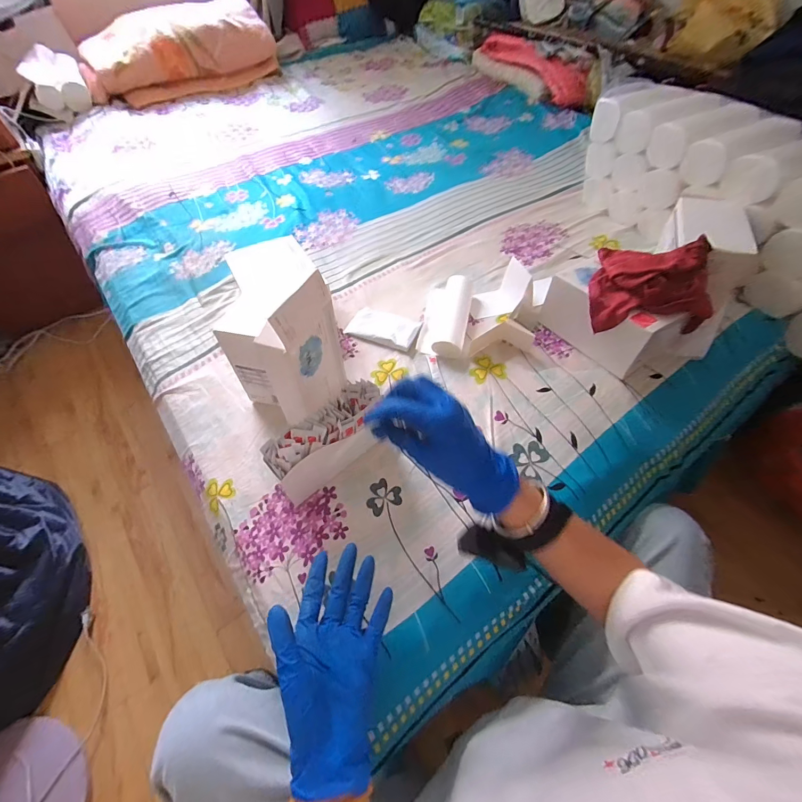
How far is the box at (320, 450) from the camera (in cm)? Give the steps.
Edges: (270, 470), (379, 392)
Physical span ≈ 17.6 cm
Apparent span = √((379 - 270)² + (470 - 392)²) = 134 px
Focal length ≈ 390 px
Depth = focal length × physical span / apparent span = 390 × 17.6 / 134 = 51.2 cm
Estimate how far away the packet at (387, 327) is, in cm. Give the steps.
Edges: (351, 319), (417, 338)
Physical span ≈ 12.8 cm
Apparent span = √((417 - 351)² + (338 - 319)²) = 69 px
Depth = focal length × physical span / apparent span = 390 × 12.8 / 69 = 72.3 cm
